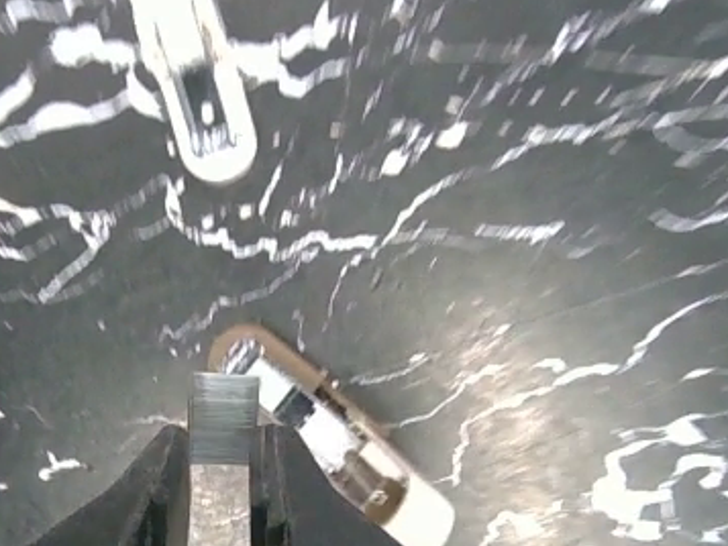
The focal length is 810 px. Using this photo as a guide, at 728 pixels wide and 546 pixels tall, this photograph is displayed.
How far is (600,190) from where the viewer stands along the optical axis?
28.3cm

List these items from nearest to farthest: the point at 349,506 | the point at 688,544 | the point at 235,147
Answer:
the point at 349,506 < the point at 688,544 < the point at 235,147

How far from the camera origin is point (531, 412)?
0.27 metres

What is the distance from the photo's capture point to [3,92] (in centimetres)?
30.5

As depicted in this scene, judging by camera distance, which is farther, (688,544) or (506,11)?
(506,11)

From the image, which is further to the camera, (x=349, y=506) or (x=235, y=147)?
(x=235, y=147)

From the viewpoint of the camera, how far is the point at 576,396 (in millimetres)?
272

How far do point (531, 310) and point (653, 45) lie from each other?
0.323ft

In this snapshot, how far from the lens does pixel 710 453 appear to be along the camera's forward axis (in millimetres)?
267

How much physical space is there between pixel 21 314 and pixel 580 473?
0.21 meters

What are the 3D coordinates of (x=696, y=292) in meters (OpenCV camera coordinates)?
(0.108, 0.007, 0.276)

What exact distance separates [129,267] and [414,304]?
105mm

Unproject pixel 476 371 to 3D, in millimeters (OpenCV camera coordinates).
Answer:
(37, 34, 276)

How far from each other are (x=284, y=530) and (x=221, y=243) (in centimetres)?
20.9

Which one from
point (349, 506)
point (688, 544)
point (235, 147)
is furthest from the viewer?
point (235, 147)

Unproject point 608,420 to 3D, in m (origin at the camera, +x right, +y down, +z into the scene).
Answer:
(0.080, 0.049, 0.270)

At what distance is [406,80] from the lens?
11.59 inches

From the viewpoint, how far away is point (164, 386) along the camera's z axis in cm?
28.2

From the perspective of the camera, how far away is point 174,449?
121 mm

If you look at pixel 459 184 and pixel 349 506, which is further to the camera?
pixel 459 184

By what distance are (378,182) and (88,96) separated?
4.55 inches

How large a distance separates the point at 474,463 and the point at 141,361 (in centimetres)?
12.2

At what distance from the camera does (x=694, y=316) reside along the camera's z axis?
0.900 ft
